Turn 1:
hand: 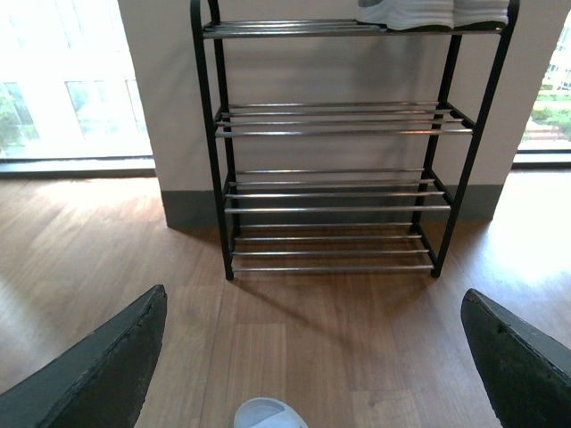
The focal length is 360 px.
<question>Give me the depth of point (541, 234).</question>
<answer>99.5 centimetres.</answer>
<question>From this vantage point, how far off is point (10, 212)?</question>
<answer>114.3 centimetres.</answer>
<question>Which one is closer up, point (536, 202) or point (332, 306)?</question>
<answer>Point (332, 306).</answer>
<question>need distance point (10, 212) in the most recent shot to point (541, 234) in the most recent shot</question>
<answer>162.5 centimetres.</answer>
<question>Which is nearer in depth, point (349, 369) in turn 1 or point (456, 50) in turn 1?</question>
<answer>Point (349, 369) in turn 1.</answer>
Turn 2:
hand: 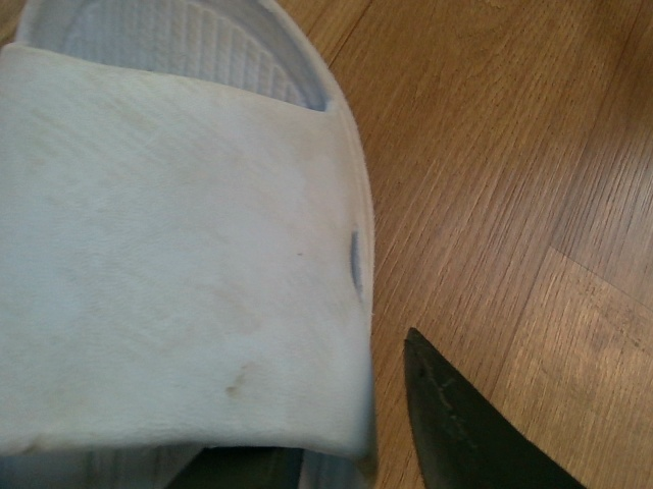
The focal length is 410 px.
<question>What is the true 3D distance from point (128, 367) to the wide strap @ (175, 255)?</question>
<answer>1.9 centimetres.</answer>
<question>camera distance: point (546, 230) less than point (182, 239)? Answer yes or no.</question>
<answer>No.</answer>
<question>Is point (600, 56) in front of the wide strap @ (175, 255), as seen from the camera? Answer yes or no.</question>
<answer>No.</answer>
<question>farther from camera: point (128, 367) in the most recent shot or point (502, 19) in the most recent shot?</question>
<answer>Point (502, 19) in the most recent shot.</answer>
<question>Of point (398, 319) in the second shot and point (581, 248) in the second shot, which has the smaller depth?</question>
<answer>Point (398, 319) in the second shot.</answer>
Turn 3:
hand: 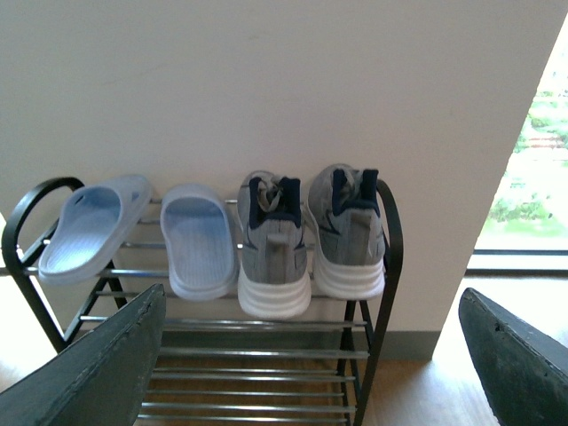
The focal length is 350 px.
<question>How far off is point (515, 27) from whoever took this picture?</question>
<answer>44.0 centimetres.</answer>
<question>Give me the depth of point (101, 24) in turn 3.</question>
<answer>44.2 centimetres.</answer>
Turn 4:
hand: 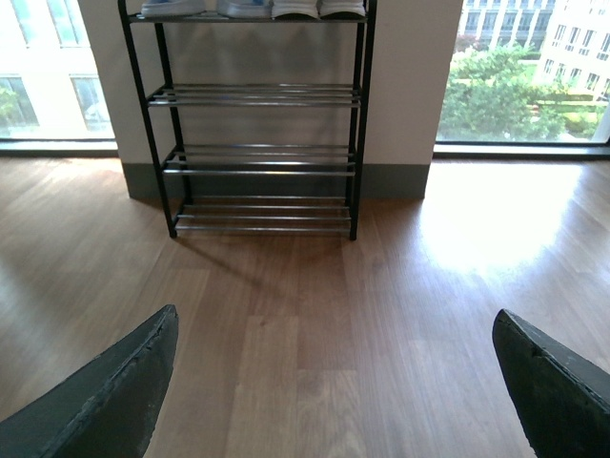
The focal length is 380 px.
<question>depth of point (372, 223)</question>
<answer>111.1 centimetres.</answer>
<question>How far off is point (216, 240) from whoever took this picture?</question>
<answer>102.9 centimetres.</answer>
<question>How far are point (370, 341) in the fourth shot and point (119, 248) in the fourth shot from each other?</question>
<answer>68.8 centimetres.</answer>
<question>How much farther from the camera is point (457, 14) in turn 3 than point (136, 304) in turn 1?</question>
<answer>34.6 centimetres.</answer>
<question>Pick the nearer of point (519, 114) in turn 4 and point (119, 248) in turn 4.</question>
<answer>Point (119, 248) in turn 4.</answer>
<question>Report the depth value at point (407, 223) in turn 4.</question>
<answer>111.3 centimetres.</answer>
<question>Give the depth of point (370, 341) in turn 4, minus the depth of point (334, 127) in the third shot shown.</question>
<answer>24.0 centimetres.</answer>
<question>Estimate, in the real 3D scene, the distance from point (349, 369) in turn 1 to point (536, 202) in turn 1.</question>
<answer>93.6 centimetres.</answer>
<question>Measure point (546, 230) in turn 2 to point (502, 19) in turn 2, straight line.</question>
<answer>9.2 centimetres.</answer>
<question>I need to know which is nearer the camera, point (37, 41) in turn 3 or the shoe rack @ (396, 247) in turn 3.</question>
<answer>The shoe rack @ (396, 247) in turn 3.</answer>
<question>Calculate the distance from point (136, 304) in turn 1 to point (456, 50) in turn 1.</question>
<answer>87.0 centimetres.</answer>
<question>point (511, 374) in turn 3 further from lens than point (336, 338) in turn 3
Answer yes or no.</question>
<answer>No.</answer>
